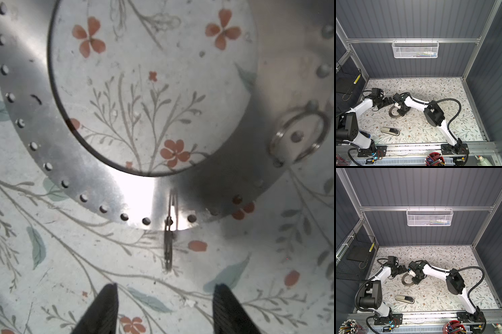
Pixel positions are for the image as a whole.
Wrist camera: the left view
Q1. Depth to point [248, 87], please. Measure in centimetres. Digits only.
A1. 9

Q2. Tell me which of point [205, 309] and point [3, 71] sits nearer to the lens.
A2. point [3, 71]

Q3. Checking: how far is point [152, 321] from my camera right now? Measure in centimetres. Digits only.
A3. 13

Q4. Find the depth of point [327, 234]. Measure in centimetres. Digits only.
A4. 10

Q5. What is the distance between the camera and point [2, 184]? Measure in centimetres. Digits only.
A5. 12

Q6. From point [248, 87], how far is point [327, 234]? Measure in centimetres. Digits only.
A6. 7

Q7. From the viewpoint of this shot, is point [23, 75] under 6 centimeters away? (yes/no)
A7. no

